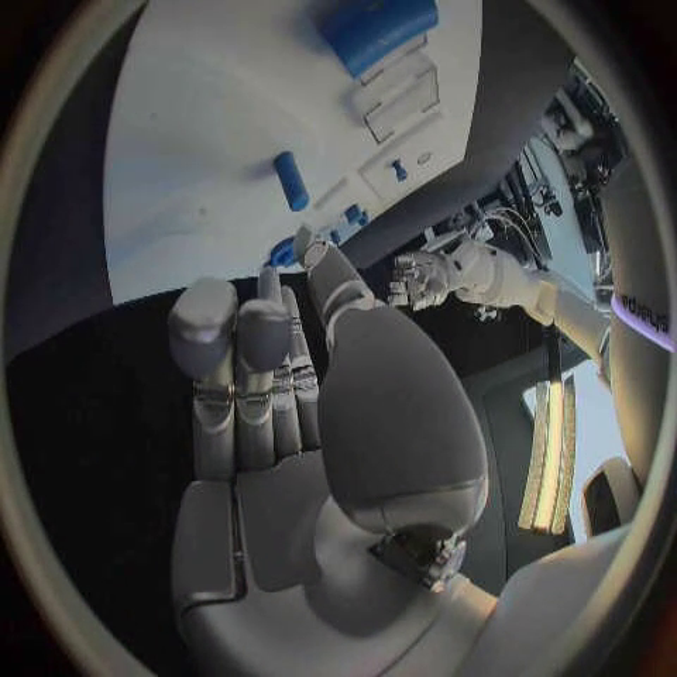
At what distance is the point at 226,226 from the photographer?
160mm

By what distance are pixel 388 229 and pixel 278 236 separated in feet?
1.097

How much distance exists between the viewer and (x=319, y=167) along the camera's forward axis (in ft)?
0.518

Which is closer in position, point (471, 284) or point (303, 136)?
point (303, 136)

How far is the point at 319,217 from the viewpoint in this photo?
0.811 ft

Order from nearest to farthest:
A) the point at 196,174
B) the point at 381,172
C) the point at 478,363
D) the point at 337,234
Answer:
the point at 196,174
the point at 381,172
the point at 337,234
the point at 478,363

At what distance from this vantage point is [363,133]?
0.450 ft

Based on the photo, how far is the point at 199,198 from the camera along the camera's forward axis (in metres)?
0.111

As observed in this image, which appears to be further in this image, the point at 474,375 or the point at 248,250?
the point at 474,375

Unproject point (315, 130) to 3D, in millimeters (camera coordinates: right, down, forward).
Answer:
(-15, -132, 116)

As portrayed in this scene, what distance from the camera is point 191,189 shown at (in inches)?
3.92

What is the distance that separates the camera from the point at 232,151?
0.096m

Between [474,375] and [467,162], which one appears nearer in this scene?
[467,162]

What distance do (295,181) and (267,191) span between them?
5.2 cm

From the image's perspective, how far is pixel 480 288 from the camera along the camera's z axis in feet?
1.107

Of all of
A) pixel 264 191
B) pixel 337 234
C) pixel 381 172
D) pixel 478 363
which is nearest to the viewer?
pixel 264 191

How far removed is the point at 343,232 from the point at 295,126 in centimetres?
23.3

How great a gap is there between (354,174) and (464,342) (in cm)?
321.4

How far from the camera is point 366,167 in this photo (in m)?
0.185

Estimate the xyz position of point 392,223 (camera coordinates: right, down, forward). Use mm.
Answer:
(146, -229, 429)

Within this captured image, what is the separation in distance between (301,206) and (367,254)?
0.528m

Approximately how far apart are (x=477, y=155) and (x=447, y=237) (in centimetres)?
136.4

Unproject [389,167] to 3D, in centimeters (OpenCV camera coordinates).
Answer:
(7.0, -17.2, 19.6)
